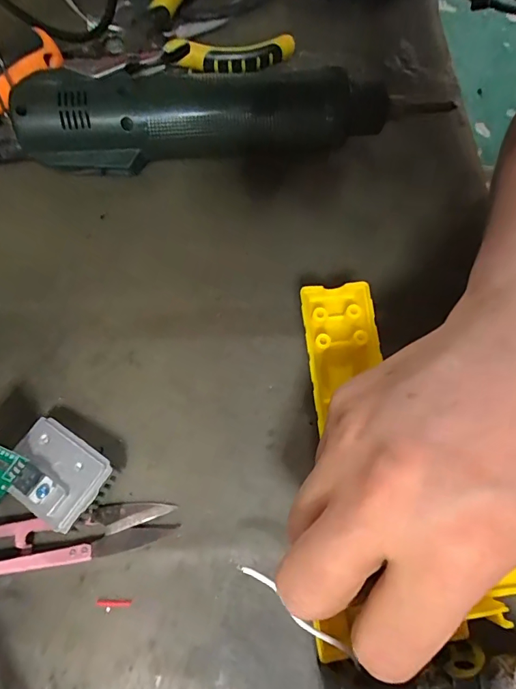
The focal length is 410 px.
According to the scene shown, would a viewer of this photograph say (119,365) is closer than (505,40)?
Yes

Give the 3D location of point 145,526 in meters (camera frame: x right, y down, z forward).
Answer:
(-0.050, 0.082, 0.185)

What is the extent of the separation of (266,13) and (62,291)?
27.0 centimetres

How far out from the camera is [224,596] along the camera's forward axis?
0.578ft

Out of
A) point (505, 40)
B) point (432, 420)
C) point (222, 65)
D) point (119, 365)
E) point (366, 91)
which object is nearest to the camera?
point (432, 420)

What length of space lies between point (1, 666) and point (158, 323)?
0.160m

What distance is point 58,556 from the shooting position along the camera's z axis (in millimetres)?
176

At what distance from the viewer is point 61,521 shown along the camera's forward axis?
17.0cm

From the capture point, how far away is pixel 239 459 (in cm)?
19.6

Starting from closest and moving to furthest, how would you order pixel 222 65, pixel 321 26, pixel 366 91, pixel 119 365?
pixel 119 365, pixel 366 91, pixel 222 65, pixel 321 26

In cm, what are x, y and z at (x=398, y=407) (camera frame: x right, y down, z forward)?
(4.2, 1.9, 12.1)

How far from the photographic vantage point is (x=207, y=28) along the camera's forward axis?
0.953 feet

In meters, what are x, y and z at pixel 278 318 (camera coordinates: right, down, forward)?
(0.011, -0.014, 0.223)

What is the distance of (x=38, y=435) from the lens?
18.6 centimetres

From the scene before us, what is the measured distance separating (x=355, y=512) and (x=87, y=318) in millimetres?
171

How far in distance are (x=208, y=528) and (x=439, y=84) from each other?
315 mm

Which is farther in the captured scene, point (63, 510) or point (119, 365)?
point (119, 365)

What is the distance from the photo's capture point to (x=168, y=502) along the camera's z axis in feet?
0.623

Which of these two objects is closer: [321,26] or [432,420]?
[432,420]

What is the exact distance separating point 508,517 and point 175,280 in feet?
0.616

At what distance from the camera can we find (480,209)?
25.5 cm

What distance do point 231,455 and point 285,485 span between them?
1.14 inches

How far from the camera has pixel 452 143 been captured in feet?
0.841
